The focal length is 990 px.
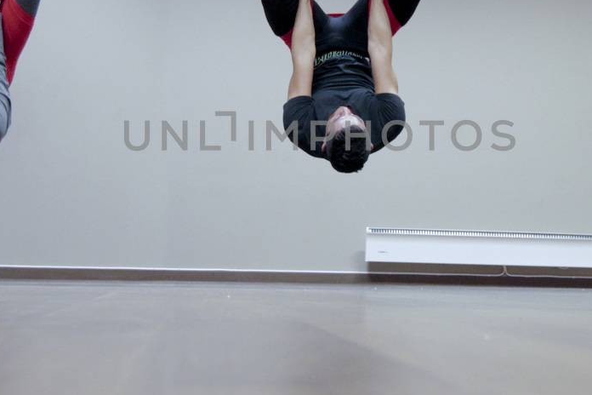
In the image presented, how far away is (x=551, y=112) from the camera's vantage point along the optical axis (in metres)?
6.09

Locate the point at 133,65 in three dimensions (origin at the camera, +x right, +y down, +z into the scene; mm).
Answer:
(-981, -794, 5931)

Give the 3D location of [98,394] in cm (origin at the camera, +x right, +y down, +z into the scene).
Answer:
(-19, 19, 96)

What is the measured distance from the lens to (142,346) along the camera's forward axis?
1.48m

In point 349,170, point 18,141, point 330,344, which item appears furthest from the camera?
point 18,141

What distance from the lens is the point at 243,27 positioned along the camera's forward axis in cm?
601

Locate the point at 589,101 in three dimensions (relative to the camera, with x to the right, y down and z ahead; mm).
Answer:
(1837, -599, 6109)

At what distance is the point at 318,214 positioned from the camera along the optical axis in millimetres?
5960

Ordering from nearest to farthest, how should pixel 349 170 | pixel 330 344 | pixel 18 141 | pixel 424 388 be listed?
pixel 424 388
pixel 330 344
pixel 349 170
pixel 18 141

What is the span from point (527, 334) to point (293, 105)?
4.91ft

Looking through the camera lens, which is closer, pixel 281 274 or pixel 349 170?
pixel 349 170

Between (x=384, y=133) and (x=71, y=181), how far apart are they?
3121mm

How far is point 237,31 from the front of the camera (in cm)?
600

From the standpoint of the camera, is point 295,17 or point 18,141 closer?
point 295,17

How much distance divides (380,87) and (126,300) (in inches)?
42.6

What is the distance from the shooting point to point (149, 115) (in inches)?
234

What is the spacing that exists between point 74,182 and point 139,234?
19.4 inches

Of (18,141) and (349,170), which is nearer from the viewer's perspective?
(349,170)

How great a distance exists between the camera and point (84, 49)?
5.85 metres

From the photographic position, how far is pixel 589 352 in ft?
4.86

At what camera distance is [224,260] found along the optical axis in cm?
593

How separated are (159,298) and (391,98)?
1.00 m

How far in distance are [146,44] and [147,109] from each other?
396mm
